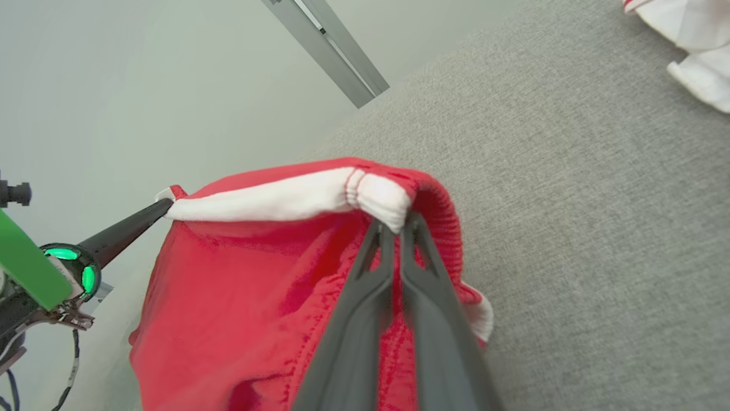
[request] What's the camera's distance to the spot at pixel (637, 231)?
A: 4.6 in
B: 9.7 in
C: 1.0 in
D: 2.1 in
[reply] A: 4.6 in
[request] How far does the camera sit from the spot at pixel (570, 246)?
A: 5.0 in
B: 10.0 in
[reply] A: 5.0 in
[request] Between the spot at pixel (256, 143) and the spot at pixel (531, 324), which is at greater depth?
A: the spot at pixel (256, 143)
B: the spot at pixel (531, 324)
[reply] A: the spot at pixel (256, 143)
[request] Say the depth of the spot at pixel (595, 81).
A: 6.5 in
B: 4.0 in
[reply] A: 6.5 in
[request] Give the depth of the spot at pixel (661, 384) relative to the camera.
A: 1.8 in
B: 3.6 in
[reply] B: 3.6 in
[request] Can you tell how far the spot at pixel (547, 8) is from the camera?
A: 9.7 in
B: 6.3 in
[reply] A: 9.7 in
